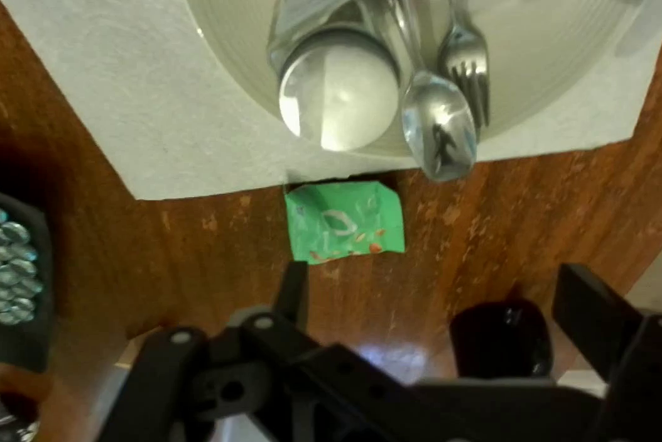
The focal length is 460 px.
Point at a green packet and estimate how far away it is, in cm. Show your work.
Position in the image: (345, 221)
Edge pixels: (288, 227), (401, 212)
Apparent span = sqrt((401 - 288)^2 + (227 - 212)^2) = 114 px
Physical span ≈ 8.2 cm
Depth = focal length * physical span / apparent span = 460 * 8.2 / 114 = 33.1 cm
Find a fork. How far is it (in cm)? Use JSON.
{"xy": [466, 62], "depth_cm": 23.5}
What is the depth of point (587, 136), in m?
0.299
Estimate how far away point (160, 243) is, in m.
0.379
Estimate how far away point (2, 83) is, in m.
0.278
